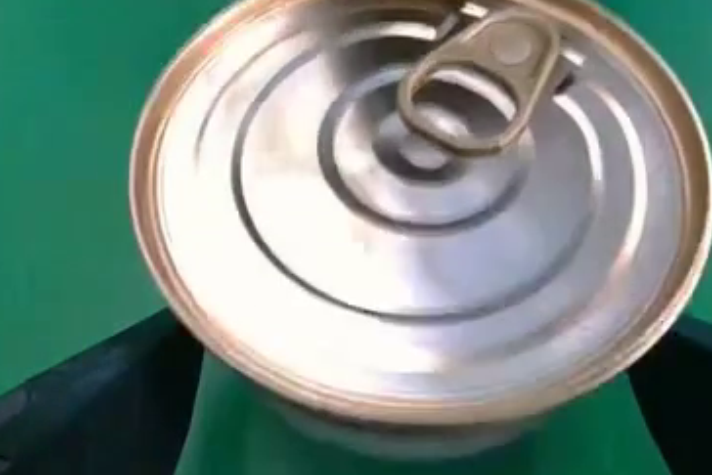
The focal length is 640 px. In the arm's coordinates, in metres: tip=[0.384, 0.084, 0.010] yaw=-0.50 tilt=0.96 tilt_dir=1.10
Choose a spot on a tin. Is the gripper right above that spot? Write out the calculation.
Tin: at (419, 178)
Going straight down, the gripper lands at: (422, 330)
Error right in the picture ≈ -0.001 m
Error up in the picture ≈ 0.008 m
Picture right, in the arm's axes = (cos(yaw), sin(yaw)) = (cos(-0.50), sin(-0.50)) = (0.878, -0.479)
Picture up, in the arm's axes = (-sin(yaw), cos(yaw)) = (0.479, 0.878)
Move = error right * picture right + error up * picture up = -0.001 * (0.878, -0.479) + 0.008 * (0.479, 0.878) = (0.003, 0.008) m
New position = tip + move = (0.384, 0.084) + (0.003, 0.008) = (0.387, 0.092) m
Distance to move = sqrt(0.003^2 + 0.008^2) = 0.009 m
Lined up (within 0.02 m)? 0.009 < 0.02, so yes
